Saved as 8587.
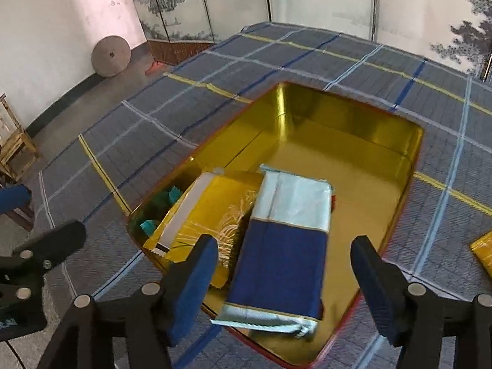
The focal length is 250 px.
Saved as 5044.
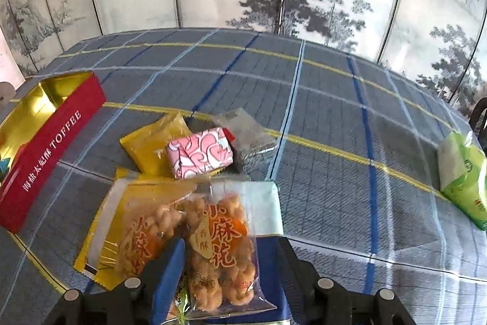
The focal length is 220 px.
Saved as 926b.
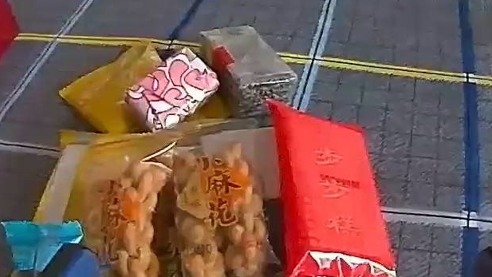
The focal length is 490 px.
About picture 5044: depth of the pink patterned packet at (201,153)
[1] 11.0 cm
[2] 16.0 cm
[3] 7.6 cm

[2]

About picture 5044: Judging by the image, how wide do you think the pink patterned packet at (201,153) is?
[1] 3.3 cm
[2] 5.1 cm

[1]

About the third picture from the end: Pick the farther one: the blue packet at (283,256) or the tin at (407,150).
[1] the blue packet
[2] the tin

[2]

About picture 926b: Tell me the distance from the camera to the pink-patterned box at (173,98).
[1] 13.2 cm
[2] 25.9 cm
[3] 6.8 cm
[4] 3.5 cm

[2]

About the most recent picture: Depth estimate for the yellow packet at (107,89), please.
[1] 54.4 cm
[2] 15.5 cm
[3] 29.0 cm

[3]

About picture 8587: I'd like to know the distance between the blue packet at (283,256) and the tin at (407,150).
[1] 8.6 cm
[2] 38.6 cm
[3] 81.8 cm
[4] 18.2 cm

[4]

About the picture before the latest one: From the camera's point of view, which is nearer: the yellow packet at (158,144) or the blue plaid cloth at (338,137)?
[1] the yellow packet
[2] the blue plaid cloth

[1]

